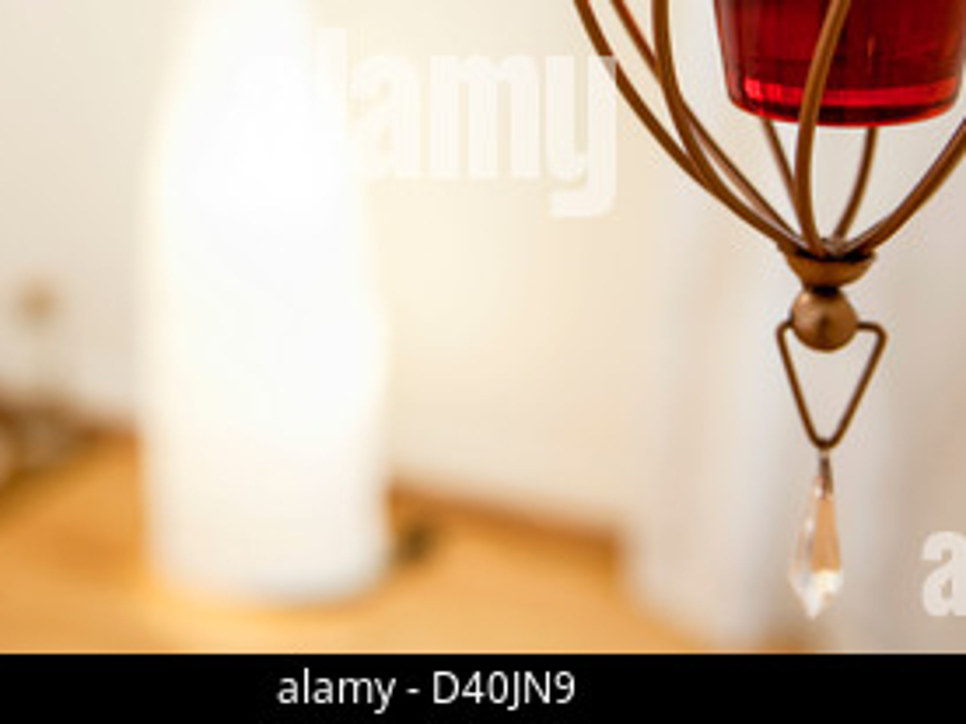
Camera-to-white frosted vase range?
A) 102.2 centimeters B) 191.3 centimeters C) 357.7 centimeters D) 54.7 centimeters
A)
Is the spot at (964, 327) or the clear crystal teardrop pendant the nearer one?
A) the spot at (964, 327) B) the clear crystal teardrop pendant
B)
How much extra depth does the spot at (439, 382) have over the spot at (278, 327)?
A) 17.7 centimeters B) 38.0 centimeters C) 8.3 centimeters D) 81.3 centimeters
A)
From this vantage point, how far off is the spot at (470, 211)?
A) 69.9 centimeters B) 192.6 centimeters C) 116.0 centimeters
C)
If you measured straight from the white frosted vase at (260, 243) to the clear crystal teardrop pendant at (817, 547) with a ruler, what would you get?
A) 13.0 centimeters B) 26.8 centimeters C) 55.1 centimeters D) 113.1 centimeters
C)
